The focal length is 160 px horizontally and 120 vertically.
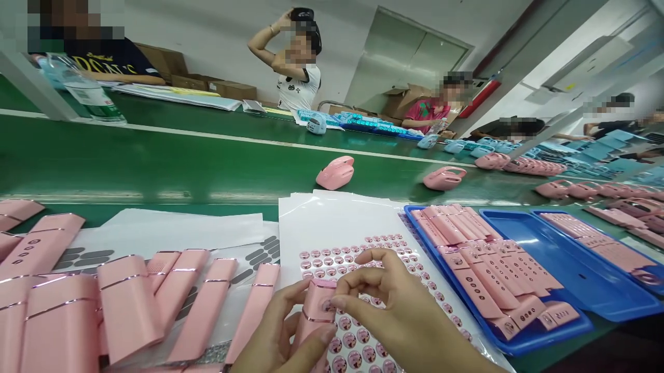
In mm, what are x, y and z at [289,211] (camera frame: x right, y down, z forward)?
(-82, 66, 362)

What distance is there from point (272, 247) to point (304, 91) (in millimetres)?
1377

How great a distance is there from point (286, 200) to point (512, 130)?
2340 millimetres

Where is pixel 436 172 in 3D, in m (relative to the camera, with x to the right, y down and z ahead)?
(0.394, -0.078, 0.573)

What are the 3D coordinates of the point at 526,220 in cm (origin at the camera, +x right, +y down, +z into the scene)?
(72.9, 15.2, 58.1)

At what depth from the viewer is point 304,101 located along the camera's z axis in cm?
122.4

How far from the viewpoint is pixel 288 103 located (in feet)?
4.04

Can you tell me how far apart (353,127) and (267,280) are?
120.3 cm

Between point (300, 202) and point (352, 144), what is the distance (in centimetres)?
92.4

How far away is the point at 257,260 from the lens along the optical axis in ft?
0.89

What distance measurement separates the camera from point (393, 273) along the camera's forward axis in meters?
0.14

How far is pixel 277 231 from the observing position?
0.32m

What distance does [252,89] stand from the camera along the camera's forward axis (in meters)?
2.21

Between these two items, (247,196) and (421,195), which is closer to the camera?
(247,196)

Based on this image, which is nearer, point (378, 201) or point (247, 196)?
point (247, 196)

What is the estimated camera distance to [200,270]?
0.761 ft

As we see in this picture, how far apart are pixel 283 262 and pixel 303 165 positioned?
1298mm

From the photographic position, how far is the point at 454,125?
2987 millimetres

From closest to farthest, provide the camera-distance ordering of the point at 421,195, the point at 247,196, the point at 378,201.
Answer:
the point at 247,196 < the point at 378,201 < the point at 421,195

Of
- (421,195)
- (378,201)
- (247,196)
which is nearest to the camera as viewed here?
(247,196)

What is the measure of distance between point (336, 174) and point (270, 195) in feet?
0.61

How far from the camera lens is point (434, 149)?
125.9 cm
